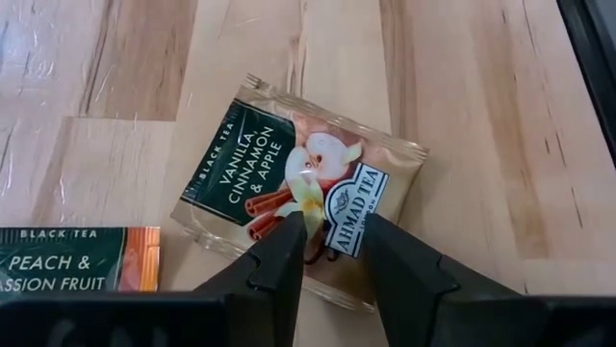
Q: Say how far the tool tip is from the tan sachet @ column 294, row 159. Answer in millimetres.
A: Looks like 30 mm.
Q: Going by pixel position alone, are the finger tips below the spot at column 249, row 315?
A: No.
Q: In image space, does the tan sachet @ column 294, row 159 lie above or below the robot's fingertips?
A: The tan sachet @ column 294, row 159 appears above the robot's fingertips in the image.
